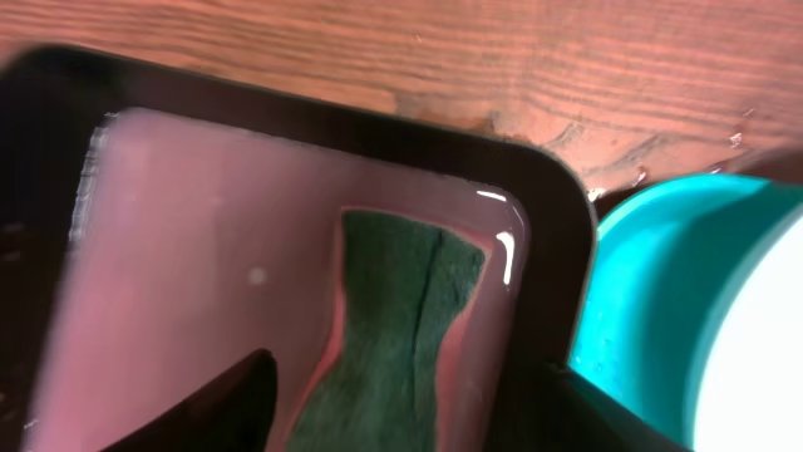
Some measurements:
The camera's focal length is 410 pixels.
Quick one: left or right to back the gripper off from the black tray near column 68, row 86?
right

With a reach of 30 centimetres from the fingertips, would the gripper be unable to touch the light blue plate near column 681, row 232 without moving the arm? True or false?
false

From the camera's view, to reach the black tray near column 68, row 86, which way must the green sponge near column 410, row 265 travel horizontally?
left

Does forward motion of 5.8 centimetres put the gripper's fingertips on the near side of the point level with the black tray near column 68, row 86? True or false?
true

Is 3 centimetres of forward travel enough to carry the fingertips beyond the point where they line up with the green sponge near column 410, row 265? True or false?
false

